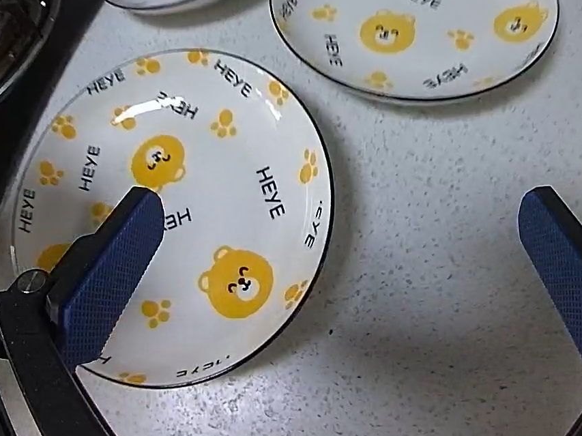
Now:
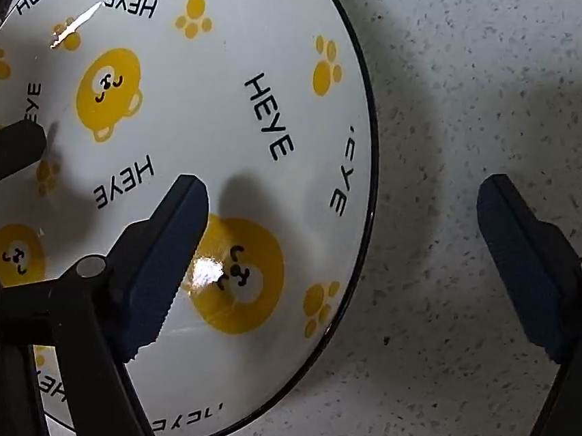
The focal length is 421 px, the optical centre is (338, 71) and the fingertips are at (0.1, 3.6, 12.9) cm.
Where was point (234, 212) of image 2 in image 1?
[243, 246]
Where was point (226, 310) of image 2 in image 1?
[232, 304]
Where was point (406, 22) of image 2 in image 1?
[359, 144]
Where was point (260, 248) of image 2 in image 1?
[259, 268]
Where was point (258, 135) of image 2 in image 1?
[262, 203]
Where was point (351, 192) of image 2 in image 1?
[317, 236]
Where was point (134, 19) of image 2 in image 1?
[180, 117]
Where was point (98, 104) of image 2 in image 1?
[150, 170]
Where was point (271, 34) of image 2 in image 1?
[276, 145]
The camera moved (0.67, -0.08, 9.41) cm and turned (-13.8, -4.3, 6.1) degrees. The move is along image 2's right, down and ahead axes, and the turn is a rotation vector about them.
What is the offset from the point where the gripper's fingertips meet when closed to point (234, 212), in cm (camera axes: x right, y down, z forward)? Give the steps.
Same point in image 1: (243, 246)
Lens distortion: too large to triangulate
Depth by eye ~ 12.3 cm
Right of the camera ~ -3.3 cm
Down from the camera ~ 4.4 cm
From the fingertips = (right, down, depth) - fingertips = (-3.3, 4.4, 12.3) - (0.1, 3.6, 12.9) = (-3.4, 0.8, -0.6) cm
Between the fingers? maybe
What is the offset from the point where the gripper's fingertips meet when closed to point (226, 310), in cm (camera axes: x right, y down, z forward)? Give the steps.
Same point in image 1: (232, 304)
Lens distortion: too large to triangulate
Depth by eye ~ 10.9 cm
Right of the camera ~ -3.4 cm
Down from the camera ~ 7.2 cm
From the fingertips = (right, down, depth) - fingertips = (-3.4, 7.2, 10.9) - (0.1, 3.6, 12.9) = (-3.5, 3.6, -2.0) cm
Between the fingers? no
